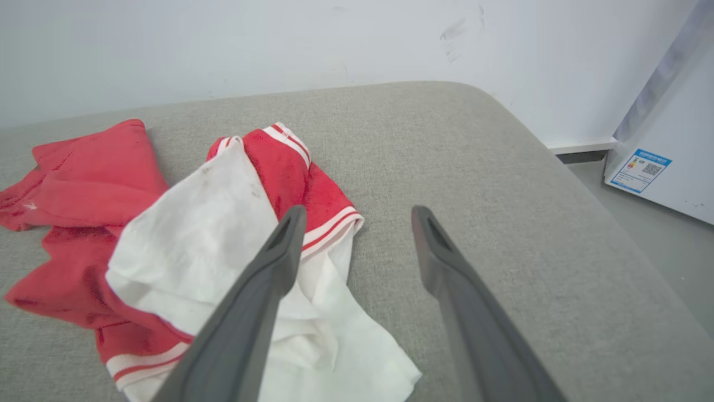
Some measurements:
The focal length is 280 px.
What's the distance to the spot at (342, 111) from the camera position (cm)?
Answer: Approx. 33.0 cm.
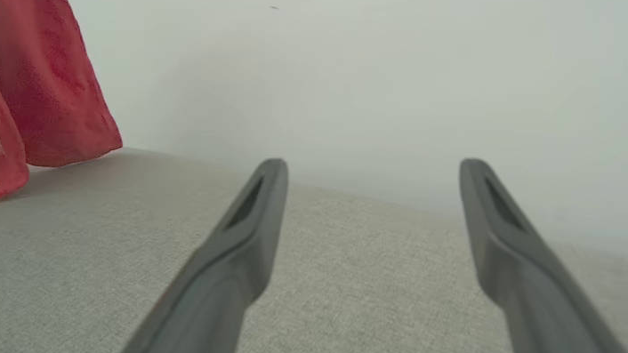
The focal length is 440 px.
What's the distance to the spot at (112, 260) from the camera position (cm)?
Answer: Approx. 33.5 cm.
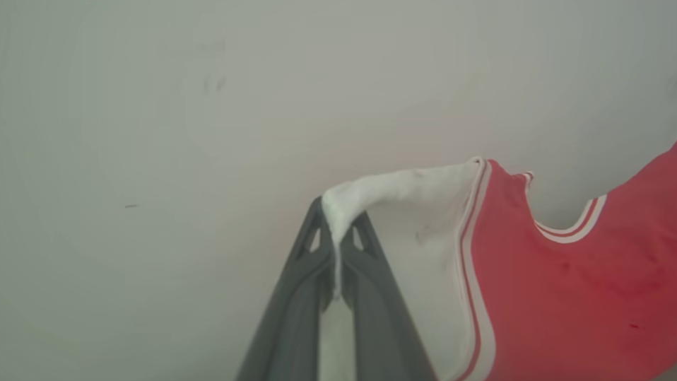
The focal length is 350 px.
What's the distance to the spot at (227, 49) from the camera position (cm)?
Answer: Approx. 30.8 cm.
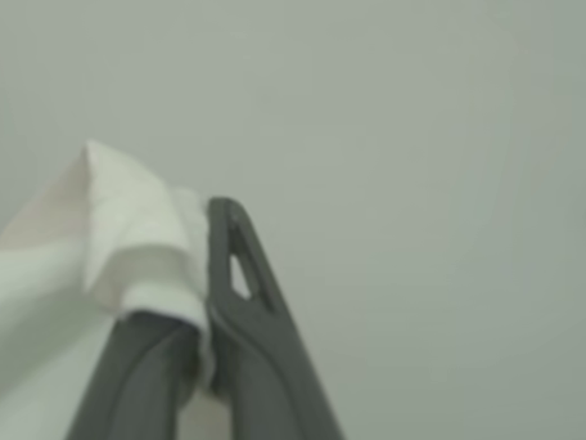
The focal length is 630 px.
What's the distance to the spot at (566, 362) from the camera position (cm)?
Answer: Approx. 53.7 cm.
